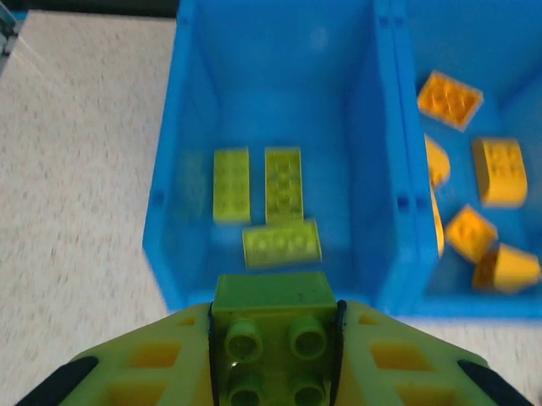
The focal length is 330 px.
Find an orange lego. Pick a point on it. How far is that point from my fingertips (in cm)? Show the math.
Where the fingertips would meet: pixel (275, 323), depth ≈ 9.3 cm
Orange lego: pixel (446, 99), depth ≈ 30.4 cm
Ahead = object depth − fingertip depth = 30.4 − 9.3 = 21.1 cm
Right of the fingertips ≈ 16.2 cm
Down from the fingertips ≈ -13.0 cm
Distance = √(ahead² + right² + down²) = √(21.1² + 16.2² + (-13.0)²) = 29.6 cm
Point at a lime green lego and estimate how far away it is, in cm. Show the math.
Location: (289, 243)
Edge pixels: (244, 247), (318, 239)
Span in the image = √((318 − 244)² + (247 − 239)²) = 74 px
True span ≈ 6.3 cm
Depth = focal length × true span ÷ span in the image = 330 × 6.3 ÷ 74 = 28.1 cm
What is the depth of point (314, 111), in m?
0.33
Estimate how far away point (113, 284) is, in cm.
28.9
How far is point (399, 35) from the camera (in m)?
0.23
